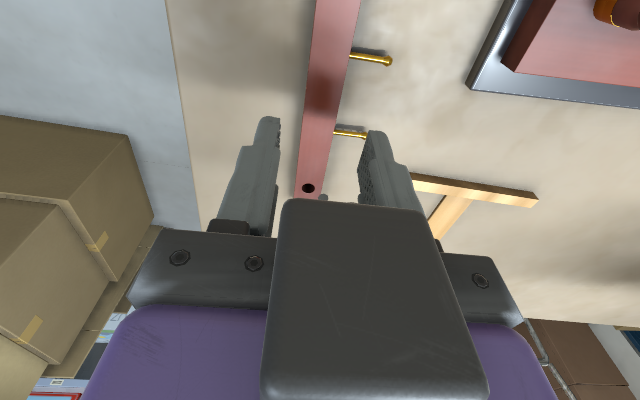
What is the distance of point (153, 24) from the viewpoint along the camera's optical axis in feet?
2.755

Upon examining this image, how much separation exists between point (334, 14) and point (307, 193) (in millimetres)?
138

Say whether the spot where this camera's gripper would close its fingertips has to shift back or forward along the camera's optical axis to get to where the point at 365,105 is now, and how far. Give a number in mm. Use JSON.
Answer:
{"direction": "forward", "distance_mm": 53}

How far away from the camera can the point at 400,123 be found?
21.9 cm

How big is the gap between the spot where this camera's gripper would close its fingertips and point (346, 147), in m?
0.084

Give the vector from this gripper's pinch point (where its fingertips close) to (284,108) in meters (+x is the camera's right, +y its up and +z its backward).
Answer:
(-0.028, 0.039, -0.054)

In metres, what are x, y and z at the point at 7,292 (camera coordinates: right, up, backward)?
(-0.818, -0.242, -0.718)

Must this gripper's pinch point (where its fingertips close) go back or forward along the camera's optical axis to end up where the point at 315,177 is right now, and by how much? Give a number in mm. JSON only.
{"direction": "forward", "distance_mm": 80}

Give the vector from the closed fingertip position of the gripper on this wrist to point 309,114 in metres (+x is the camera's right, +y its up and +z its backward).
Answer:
(-0.008, 0.030, -0.039)

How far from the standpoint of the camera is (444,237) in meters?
0.325

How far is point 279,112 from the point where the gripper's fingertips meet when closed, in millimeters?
75

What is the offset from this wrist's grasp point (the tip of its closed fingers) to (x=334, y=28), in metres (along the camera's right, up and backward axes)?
(0.007, 0.067, -0.002)

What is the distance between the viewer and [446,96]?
0.204 metres

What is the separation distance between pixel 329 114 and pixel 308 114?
15 mm

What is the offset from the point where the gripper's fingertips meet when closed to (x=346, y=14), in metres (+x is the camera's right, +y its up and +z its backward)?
(0.014, 0.072, 0.003)

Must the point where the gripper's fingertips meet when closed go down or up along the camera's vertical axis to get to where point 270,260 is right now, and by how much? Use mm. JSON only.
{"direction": "down", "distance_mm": 46}

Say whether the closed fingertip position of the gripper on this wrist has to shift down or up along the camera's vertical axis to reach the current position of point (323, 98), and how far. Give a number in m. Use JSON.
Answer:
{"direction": "up", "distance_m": 0.038}

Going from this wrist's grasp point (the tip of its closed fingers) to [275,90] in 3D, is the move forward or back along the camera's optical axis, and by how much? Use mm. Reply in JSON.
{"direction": "forward", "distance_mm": 45}

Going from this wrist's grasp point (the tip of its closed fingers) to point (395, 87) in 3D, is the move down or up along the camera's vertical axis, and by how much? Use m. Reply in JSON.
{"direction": "up", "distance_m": 0.051}

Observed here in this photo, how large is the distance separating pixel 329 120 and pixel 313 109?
0.014 meters
